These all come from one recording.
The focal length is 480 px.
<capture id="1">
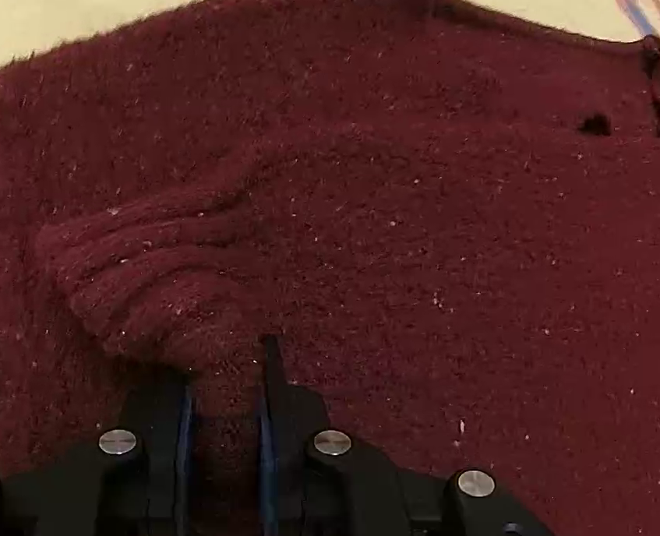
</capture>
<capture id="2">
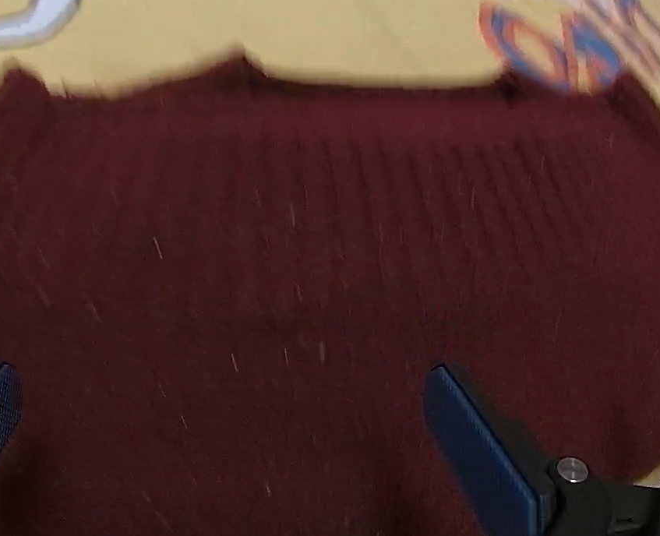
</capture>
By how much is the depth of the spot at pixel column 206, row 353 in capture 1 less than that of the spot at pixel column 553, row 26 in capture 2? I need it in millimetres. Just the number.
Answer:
251
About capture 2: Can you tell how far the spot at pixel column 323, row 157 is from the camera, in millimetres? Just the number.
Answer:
200
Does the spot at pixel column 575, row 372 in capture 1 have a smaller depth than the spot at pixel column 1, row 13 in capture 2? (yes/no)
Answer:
yes
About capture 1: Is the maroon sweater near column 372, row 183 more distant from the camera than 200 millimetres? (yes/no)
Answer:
no
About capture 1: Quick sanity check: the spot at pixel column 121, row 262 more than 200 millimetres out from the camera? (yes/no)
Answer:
no
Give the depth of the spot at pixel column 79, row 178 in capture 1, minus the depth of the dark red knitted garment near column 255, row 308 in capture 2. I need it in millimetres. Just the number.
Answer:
-52
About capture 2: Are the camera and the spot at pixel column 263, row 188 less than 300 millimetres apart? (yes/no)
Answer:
yes
